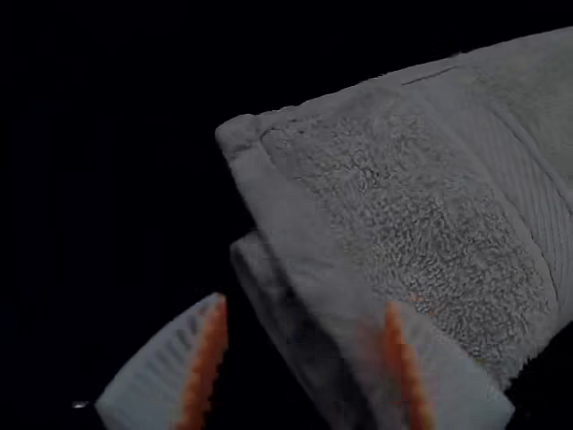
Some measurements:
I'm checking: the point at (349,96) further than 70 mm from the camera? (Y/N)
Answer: Y.
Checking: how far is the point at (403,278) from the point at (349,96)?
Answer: 56 mm.
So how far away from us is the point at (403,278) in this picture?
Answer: 117 mm.
